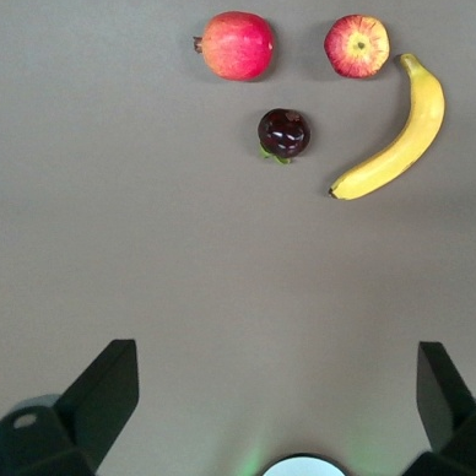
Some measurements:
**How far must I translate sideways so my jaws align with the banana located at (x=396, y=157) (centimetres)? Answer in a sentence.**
For the fingers to line up with the banana located at (x=396, y=157), the hand should shift 11.5 centimetres to the right.

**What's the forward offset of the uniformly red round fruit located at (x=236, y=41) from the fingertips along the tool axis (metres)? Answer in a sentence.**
The approach-axis offset between the TCP and the uniformly red round fruit located at (x=236, y=41) is 0.357 metres.

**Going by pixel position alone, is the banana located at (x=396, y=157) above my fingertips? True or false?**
True.

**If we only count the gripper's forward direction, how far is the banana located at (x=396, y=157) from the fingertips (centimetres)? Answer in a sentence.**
The along-axis distance from the fingertips to the banana located at (x=396, y=157) works out to 40.3 centimetres.

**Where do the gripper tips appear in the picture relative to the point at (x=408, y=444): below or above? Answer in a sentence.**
In the picture, the gripper tips are above the point at (x=408, y=444).

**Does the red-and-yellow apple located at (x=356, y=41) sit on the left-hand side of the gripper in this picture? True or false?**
false

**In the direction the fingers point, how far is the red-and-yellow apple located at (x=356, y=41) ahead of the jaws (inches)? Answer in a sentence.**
The approach depth from the fingertips to the red-and-yellow apple located at (x=356, y=41) is about 14.1 inches.

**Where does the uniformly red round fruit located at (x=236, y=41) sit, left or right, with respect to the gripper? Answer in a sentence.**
Relative to the gripper, the uniformly red round fruit located at (x=236, y=41) is on the left.

